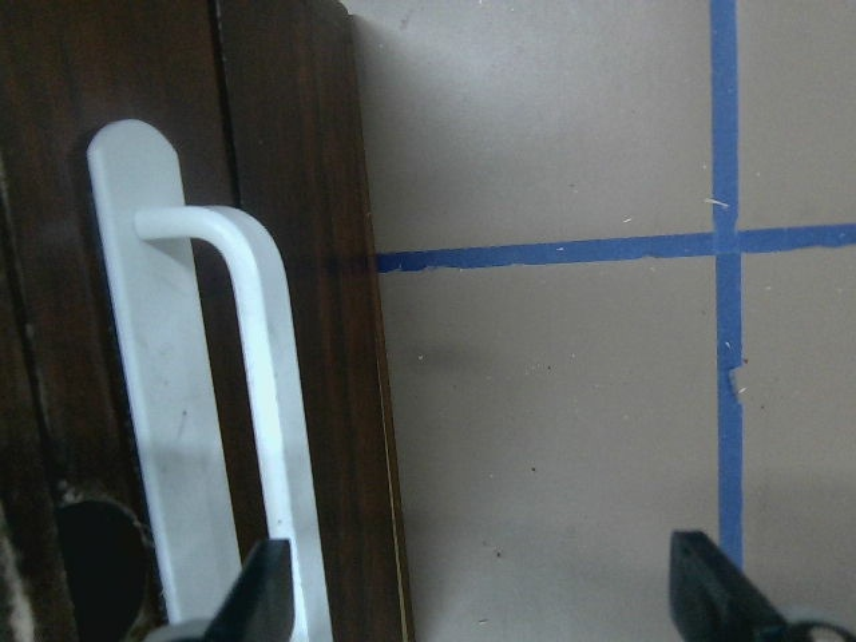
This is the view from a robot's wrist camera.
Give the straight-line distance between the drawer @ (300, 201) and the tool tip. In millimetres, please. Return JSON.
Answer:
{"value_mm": 139}
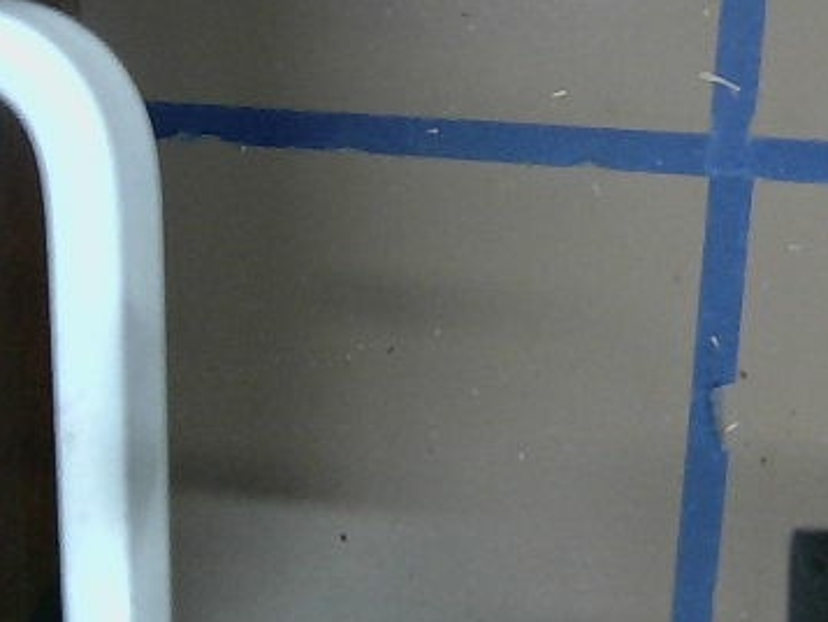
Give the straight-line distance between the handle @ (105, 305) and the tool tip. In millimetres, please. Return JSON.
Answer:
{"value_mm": 76}
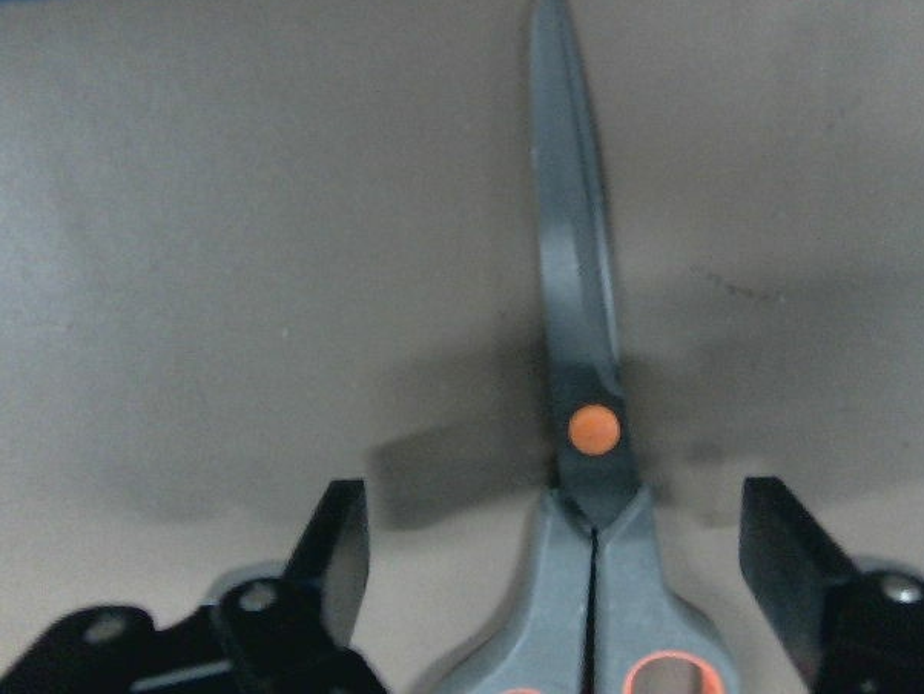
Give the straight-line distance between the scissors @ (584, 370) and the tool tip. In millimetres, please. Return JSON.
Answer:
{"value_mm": 33}
